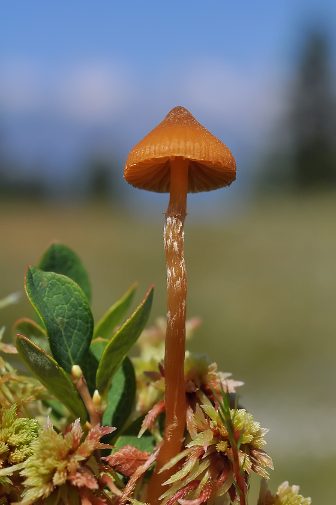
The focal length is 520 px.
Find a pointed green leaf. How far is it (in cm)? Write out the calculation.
Location: (122, 344)
Edges: (97, 389), (153, 288)
Size in pixels = √((153 − 97)² + (389 − 288)²) = 115 px
Real size ≈ 2.0 cm
Distance from the camera = focal length × real size / size in pixels = 520 × 2.0 / 115 = 9.0 cm
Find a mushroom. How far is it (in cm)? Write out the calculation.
Location: (178, 176)
Edges: (154, 503), (181, 109)
Size in pixels = √((181 − 154)² + (503 − 109)²) = 395 px
Real size ≈ 7.1 cm
Distance from the camera = focal length × real size / size in pixels = 520 × 7.1 / 395 = 9.3 cm
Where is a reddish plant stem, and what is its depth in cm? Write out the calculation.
Location: (86, 399)
Edges: (73, 366), (100, 426)
Size in pixels = √((100 − 73)² + (426 − 366)²) = 66 px
Real size ≈ 1.2 cm
Distance from the camera = focal length × real size / size in pixels = 520 × 1.2 / 66 = 9.5 cm
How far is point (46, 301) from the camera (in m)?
0.096
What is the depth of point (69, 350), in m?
0.098
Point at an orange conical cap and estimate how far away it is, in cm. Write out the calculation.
Location: (184, 146)
Edges: (128, 156), (232, 156)
Size in pixels = 232 − 128 = 104 px
Real size ≈ 1.9 cm
Distance from the camera = focal length × real size / size in pixels = 520 × 1.9 / 104 = 9.5 cm
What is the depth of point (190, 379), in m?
0.100
